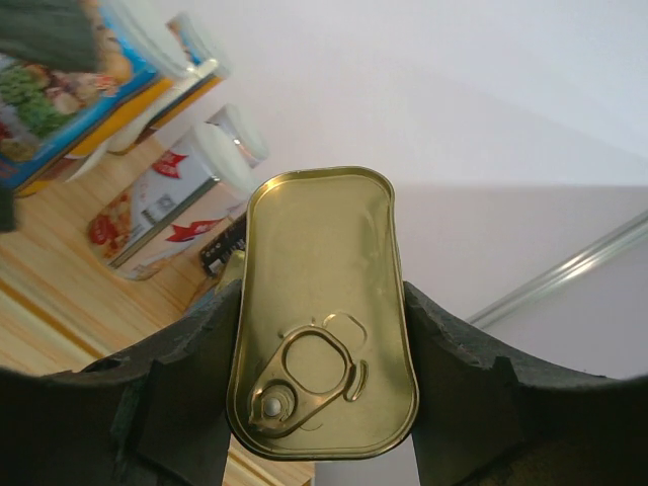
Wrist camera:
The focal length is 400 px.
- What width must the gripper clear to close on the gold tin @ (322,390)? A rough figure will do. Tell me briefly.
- The breadth of the gold tin @ (322,390) is about 5 centimetres.
